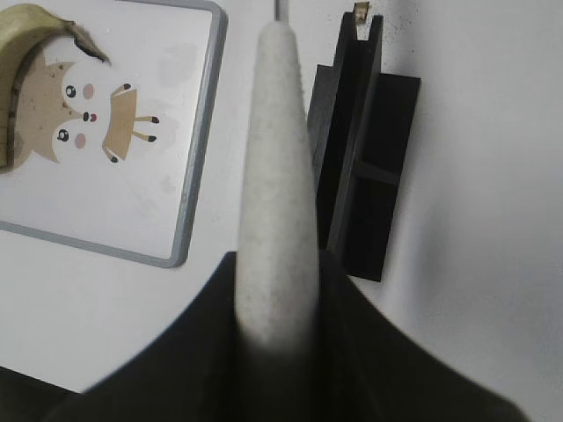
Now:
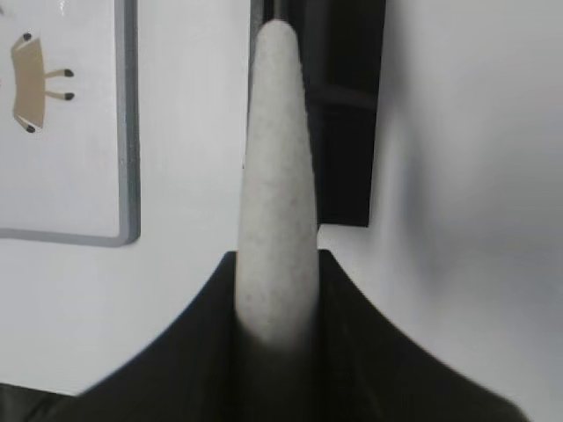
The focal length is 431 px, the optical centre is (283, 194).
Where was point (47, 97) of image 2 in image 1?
[133, 136]
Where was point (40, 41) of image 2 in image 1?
[137, 91]
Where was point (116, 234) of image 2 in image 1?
[167, 257]
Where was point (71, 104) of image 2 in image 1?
[152, 145]
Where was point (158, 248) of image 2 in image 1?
[199, 273]
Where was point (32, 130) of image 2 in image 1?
[116, 161]
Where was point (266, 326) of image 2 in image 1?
moved
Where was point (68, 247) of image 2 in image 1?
[122, 261]
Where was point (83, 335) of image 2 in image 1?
[118, 341]
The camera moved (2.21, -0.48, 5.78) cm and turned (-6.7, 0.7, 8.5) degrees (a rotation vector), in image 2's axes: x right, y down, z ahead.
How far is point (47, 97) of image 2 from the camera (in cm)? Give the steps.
In image 1: (133, 136)
Lens distortion: small
With the camera's turn undone = (133, 136) rotated by (6.7, -0.7, -8.5) degrees = (113, 107)
Parallax in x = 113 - 47 = 66 px
Pixels from centre = 113 - 283 = -170 px
Depth = (focal length * move right - pixels from centre * move ahead) / parallax = (431 * 2.21 - (-170) * 5.78) / 66 = (952.51 - (-982.6)) / 66 = 1935.11 / 66 = 29.3 cm
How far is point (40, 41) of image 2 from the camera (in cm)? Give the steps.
In image 1: (137, 91)
Lens distortion: small
With the camera's turn undone = (137, 91) rotated by (6.7, -0.7, -8.5) degrees = (108, 60)
Parallax in x = 108 - 40 = 68 px
Pixels from centre = 108 - 283 = -175 px
Depth = (focal length * move right - pixels from centre * move ahead) / parallax = (431 * 2.21 - (-175) * 5.78) / 68 = (952.51 - (-1011.5)) / 68 = 1964.01 / 68 = 28.9 cm
